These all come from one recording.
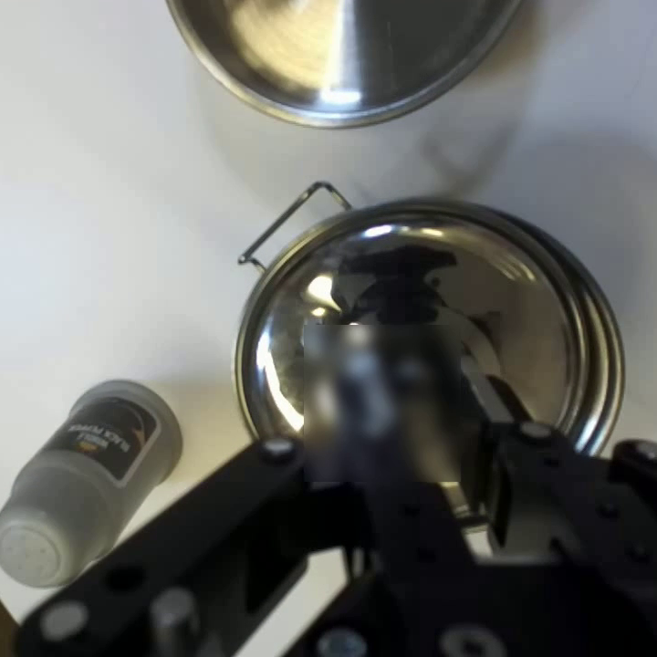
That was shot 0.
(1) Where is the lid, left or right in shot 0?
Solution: right
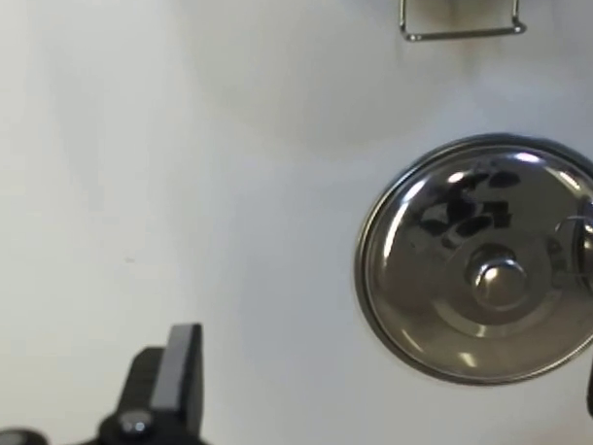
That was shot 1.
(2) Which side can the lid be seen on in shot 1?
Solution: right
